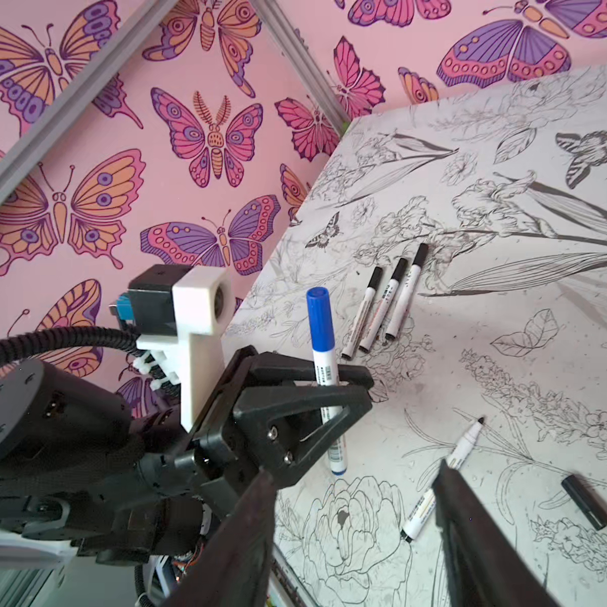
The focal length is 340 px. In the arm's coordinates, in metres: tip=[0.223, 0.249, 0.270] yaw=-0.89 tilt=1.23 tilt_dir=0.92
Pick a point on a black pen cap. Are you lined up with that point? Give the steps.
Black pen cap: at (598, 517)
Spot straight below the gripper: (543, 556)
Gap right in the picture ≈ 0.046 m
Gap up in the picture ≈ 0.020 m
Picture right, in the arm's axes = (cos(yaw), sin(yaw)) = (cos(-0.89), sin(-0.89)) = (0.629, -0.777)
Picture up, in the arm's axes = (-sin(yaw), cos(yaw)) = (0.777, 0.629)
Move = gap right × picture right + gap up × picture up = 0.046 × (0.629, -0.777) + 0.020 × (0.777, 0.629) = (0.044, -0.023) m
Goal = tip + move = (0.223, 0.249) + (0.044, -0.023) = (0.267, 0.226) m
Distance to move = √(0.044² + (-0.023)²) = 0.050 m
Lined up (within 0.02 m)? 0.050 ≥ 0.02, so no
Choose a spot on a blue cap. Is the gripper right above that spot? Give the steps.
Blue cap: at (318, 296)
Spot straight below the gripper: (543, 556)
Gap right in the picture ≈ -0.037 m
Gap up in the picture ≈ 0.098 m
Picture right, in the arm's axes = (cos(yaw), sin(yaw)) = (cos(-0.89), sin(-0.89)) = (0.629, -0.777)
Picture up, in the arm's axes = (-sin(yaw), cos(yaw)) = (0.777, 0.629)
Move = gap right × picture right + gap up × picture up = -0.037 × (0.629, -0.777) + 0.098 × (0.777, 0.629) = (0.053, 0.090) m
Goal = tip + move = (0.223, 0.249) + (0.053, 0.090) = (0.276, 0.339) m
Distance to move = √(0.053² + 0.090²) = 0.104 m
Lined up (within 0.02 m)? 0.104 ≥ 0.02, so no
